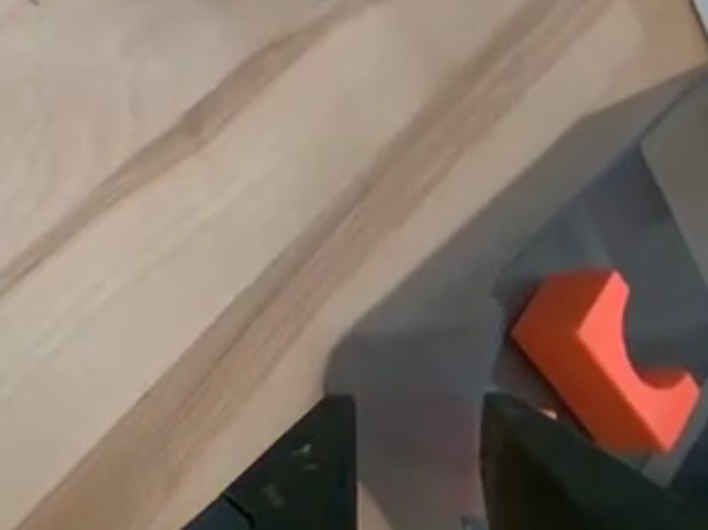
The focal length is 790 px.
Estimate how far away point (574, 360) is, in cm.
24.9
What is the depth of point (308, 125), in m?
0.232
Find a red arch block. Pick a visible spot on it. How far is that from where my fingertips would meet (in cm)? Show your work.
Where the fingertips would meet: at (411, 441), depth ~ 11.0 cm
Red arch block: at (633, 406), depth ~ 25.1 cm
Forward = object depth - fingertip depth = 25.1 - 11.0 = 14.1 cm
Right of the fingertips ~ 8.4 cm
Down from the fingertips ~ 1.4 cm
Straight-line distance = sqrt(forward**2 + right**2 + down**2) = sqrt(14.1**2 + 8.4**2 + 1.4**2) = 16.5 cm
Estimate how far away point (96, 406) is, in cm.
19.3
